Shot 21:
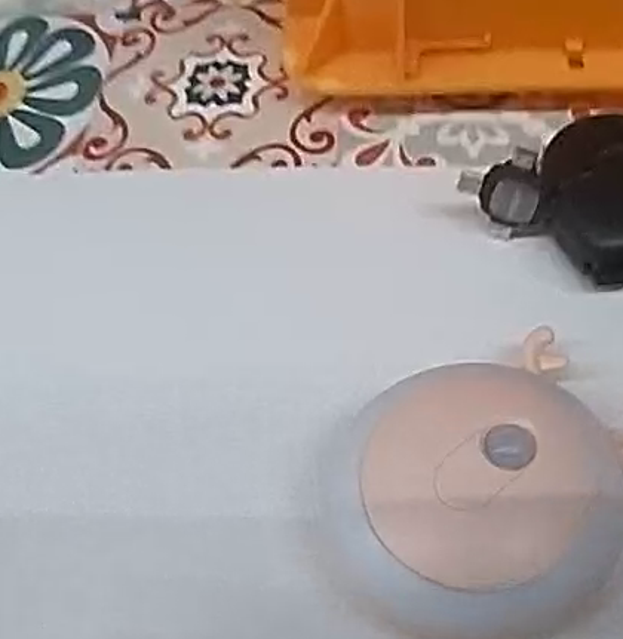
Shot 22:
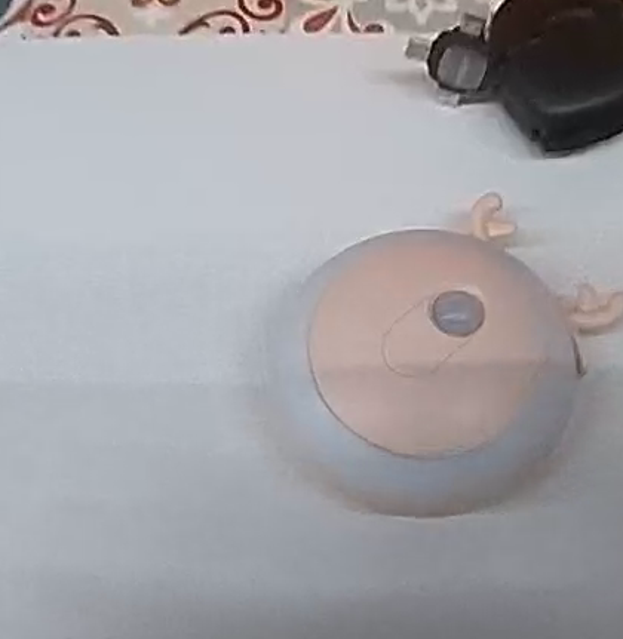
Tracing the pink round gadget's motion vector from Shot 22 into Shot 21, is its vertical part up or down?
Down.
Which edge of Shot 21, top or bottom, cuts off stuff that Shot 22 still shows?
Bottom.
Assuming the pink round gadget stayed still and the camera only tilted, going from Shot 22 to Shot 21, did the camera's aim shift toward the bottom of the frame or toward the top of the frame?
Toward the top of the frame.
